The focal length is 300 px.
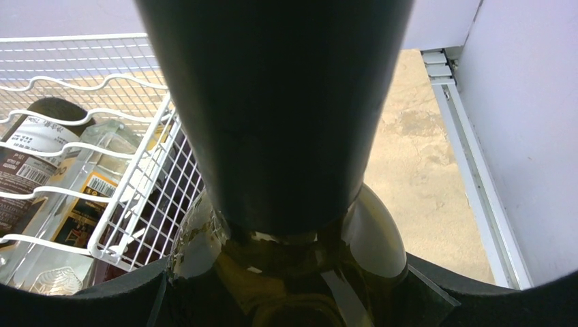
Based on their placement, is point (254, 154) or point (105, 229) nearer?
point (254, 154)

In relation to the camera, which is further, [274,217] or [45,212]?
[45,212]

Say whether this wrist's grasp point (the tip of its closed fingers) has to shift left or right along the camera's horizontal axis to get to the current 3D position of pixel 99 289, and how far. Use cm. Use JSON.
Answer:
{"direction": "left", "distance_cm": 4.7}

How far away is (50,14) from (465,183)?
1.993ft

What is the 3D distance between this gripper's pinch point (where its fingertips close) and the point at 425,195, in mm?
218

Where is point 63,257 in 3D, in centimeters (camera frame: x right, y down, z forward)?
(-19.9, 7.8, 25.2)

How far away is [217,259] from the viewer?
0.249 ft

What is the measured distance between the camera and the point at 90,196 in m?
0.264

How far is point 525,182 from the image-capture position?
300mm

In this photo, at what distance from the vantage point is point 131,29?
44.2cm

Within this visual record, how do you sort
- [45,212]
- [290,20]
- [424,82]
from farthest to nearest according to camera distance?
[424,82] → [45,212] → [290,20]

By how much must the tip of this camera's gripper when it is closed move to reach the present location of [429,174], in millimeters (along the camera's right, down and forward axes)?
(151, -28, 179)

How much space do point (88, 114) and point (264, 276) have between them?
399 mm

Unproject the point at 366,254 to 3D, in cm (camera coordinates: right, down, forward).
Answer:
(2.0, 2.4, 8.0)

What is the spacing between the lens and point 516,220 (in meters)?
0.307

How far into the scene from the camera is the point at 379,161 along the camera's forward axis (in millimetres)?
342

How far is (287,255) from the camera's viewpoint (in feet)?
0.236

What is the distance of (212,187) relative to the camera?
2.56 inches

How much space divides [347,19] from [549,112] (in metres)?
0.327

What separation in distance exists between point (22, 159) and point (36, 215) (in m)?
0.088

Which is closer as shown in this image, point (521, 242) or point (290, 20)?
point (290, 20)

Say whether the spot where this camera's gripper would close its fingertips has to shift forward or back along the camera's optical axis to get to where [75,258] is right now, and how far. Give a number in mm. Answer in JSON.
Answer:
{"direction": "forward", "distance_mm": 113}

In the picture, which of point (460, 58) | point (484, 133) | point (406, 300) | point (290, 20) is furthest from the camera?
point (460, 58)

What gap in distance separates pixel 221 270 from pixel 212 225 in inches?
0.49

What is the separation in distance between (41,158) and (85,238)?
0.124 meters

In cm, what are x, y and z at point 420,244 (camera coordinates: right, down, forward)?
(12.2, 7.4, 28.4)

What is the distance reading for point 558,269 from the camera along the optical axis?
0.254 metres
